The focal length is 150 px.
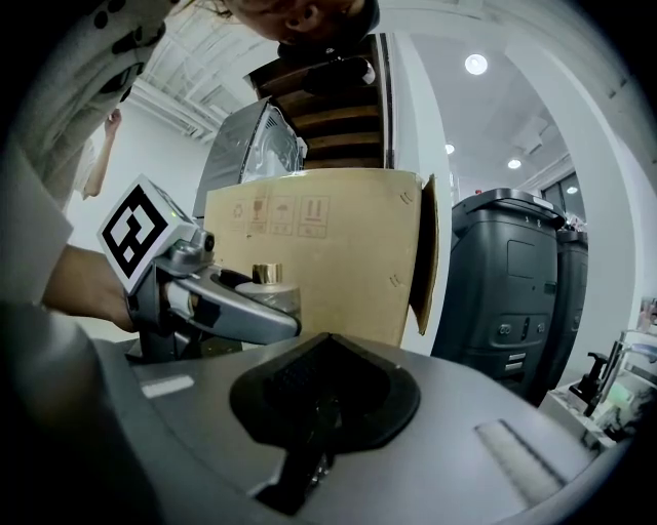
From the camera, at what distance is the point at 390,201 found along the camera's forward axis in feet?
0.692

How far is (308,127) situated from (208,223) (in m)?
1.653

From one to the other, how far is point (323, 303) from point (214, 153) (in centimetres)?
123.7

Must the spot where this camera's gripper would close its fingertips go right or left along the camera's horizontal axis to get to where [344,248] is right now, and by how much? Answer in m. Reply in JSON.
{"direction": "right", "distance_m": 0.026}

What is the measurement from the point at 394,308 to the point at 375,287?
0.045 metres

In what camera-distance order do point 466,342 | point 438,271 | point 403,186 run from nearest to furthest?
1. point 403,186
2. point 438,271
3. point 466,342

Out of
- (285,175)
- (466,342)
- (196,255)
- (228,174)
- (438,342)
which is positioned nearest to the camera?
(196,255)

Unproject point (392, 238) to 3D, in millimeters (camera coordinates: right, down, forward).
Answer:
(88, -31, 215)

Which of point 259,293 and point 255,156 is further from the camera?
point 255,156

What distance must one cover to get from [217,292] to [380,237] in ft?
0.673

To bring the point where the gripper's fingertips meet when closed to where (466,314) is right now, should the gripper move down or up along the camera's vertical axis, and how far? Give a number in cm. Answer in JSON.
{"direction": "down", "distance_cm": 14.8}

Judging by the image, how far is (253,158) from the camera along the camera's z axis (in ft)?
2.329

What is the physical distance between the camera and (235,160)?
2.275ft

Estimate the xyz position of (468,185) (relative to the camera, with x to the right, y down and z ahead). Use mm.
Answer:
(4641, -2532, 3928)

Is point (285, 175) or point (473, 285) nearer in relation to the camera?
point (285, 175)

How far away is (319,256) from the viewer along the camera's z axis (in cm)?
24.6

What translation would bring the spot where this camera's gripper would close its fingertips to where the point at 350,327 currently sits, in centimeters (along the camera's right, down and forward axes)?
(3.8, 5.9, 13.4)

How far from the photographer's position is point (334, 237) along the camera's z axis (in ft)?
0.777

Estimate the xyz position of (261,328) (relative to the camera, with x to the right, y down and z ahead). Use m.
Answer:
(-0.051, 0.051, 0.102)

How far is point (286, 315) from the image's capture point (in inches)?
4.58

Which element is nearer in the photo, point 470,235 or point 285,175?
point 285,175

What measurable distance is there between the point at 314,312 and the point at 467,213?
649 mm

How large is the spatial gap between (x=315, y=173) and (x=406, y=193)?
0.146m

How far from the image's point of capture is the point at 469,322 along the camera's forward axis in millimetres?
428

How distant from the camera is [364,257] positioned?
0.227 metres

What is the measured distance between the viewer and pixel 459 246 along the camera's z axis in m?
0.507

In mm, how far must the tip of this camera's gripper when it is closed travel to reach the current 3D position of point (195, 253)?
129
